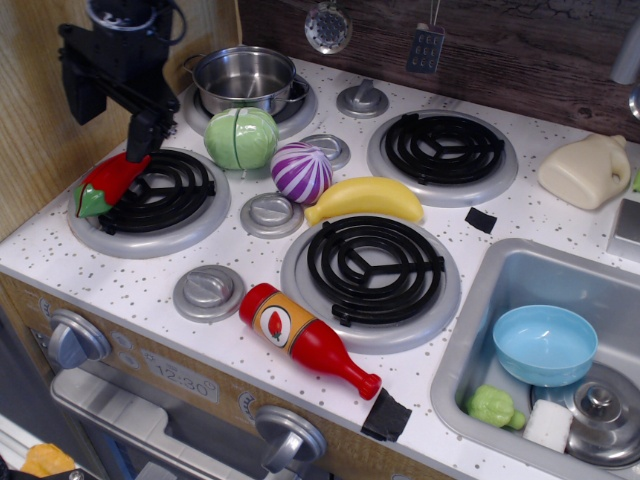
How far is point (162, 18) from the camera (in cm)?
39.2
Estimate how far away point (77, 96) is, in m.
0.432
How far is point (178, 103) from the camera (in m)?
0.404
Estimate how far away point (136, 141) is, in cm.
42.4
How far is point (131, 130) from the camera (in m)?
0.419
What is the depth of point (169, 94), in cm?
40.6
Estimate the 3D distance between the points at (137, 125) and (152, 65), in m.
0.043
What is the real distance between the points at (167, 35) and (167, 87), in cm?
3.5
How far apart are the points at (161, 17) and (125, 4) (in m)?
0.036
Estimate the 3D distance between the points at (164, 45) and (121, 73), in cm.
3.8
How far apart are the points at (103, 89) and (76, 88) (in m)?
0.019
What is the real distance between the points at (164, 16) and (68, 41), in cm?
7.2
